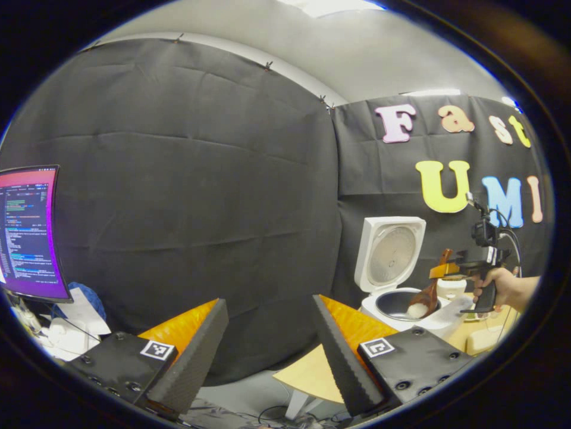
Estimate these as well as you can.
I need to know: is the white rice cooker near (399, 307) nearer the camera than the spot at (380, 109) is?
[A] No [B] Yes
B
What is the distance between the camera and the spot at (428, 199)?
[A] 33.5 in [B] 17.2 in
A
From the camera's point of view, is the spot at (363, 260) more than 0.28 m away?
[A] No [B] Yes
B
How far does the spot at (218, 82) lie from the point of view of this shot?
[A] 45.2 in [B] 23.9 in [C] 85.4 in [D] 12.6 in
B
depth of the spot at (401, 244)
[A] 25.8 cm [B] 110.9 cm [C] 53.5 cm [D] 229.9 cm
C
